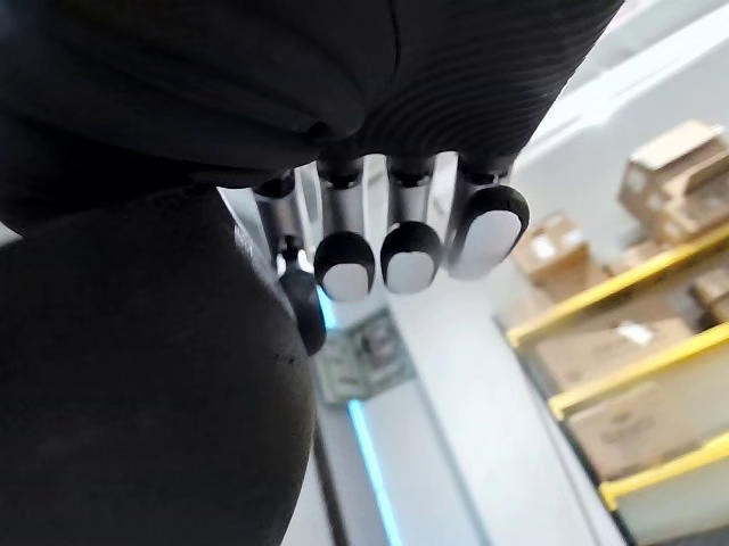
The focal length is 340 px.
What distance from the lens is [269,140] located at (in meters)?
0.055

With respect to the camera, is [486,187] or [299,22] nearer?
[299,22]

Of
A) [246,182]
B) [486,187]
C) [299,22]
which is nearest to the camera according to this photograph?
[299,22]

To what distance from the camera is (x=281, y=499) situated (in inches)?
2.91

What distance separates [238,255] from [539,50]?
0.061 meters

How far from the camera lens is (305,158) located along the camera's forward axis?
0.062m

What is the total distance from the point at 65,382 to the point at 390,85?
0.219 ft

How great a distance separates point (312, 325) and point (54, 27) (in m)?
0.079

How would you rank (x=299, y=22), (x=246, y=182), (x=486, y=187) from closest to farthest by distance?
(x=299, y=22), (x=246, y=182), (x=486, y=187)

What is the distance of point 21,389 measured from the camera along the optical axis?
1.84 inches

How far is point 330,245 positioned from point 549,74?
0.069 m

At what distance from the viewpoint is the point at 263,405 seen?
6.7 cm

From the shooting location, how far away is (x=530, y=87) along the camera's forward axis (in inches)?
2.43

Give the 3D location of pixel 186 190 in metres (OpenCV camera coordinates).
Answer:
(-0.029, -0.017, 0.060)

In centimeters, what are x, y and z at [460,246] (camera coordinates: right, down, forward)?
(3.2, -1.3, 10.6)

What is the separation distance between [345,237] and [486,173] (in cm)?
4.5

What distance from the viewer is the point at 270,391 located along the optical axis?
68 millimetres

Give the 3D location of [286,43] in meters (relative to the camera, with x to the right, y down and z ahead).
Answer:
(-0.009, -0.031, 0.044)

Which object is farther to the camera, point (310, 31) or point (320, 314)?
point (320, 314)

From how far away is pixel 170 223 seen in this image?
0.059m

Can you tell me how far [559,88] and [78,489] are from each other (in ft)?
0.348

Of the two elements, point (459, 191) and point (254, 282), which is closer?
point (254, 282)

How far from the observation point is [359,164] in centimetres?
9.9
